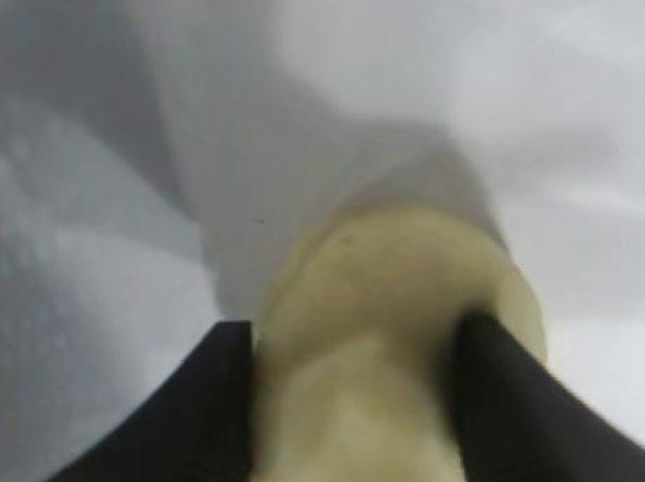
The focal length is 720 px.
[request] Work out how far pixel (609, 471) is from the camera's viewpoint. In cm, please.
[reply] 7.5 centimeters
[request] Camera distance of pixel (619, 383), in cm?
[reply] 13.0 centimeters
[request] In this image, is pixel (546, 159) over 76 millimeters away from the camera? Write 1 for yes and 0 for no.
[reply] 1
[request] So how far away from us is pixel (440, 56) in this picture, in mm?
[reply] 117 millimeters
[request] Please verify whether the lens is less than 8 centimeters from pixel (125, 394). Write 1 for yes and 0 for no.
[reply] 0
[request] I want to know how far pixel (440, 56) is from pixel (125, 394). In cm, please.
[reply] 9.2 centimeters
